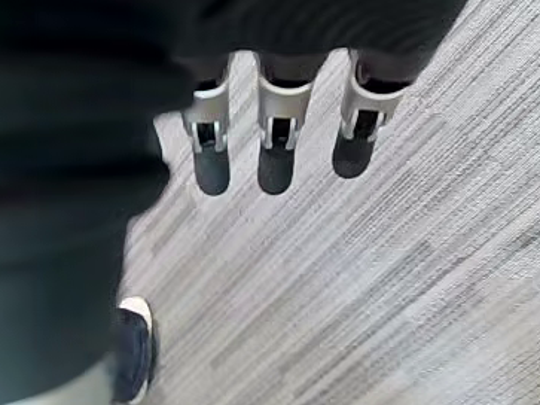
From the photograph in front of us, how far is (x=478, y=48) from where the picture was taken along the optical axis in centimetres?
67.4

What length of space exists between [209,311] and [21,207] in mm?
789

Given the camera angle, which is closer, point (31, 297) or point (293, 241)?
point (31, 297)

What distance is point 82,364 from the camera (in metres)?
0.087

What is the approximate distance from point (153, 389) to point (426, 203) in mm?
599

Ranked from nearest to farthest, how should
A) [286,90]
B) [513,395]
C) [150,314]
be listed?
[286,90]
[513,395]
[150,314]

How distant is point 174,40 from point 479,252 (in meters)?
0.621

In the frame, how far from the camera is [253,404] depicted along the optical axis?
744 mm

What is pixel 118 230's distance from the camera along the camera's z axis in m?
0.079

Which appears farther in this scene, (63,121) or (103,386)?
(103,386)

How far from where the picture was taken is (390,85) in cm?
12.5

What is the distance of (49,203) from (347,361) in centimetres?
67.5

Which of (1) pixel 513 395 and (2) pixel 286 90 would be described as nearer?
(2) pixel 286 90

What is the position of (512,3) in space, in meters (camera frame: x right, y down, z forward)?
(0.314, -0.258, 0.663)

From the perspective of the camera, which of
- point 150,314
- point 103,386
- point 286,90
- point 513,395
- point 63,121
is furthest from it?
point 150,314

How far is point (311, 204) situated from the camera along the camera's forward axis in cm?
75.4

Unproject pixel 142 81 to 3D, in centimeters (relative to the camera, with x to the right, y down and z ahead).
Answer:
(-1.8, -1.7, 6.2)

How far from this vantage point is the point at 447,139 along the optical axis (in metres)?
0.667

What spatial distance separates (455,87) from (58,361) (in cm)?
68.9

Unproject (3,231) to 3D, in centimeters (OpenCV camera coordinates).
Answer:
(-3.5, 0.4, 5.6)

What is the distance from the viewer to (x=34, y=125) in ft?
0.178

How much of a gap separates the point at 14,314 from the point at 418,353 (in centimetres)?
63.2

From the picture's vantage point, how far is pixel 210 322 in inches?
31.86
